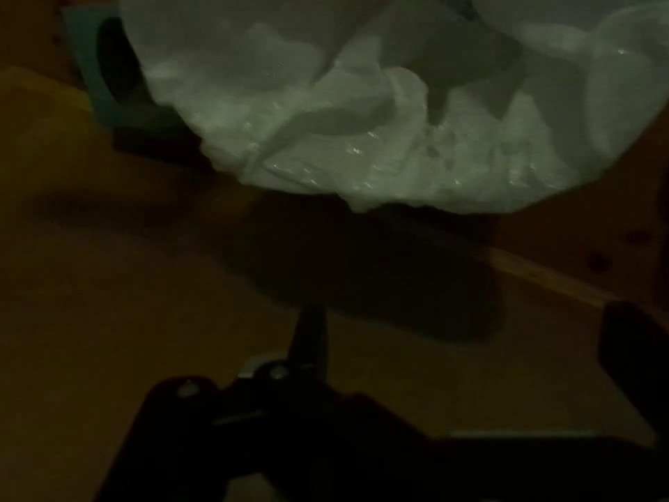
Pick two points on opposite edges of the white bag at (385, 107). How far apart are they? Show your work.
Actual size ≈ 24.2 cm
Edges: (171, 107), (664, 107)
Size in the image = 664 - 171 = 493 px
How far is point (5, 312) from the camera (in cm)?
36.1
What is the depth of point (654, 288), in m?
0.618
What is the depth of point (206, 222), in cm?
50.1
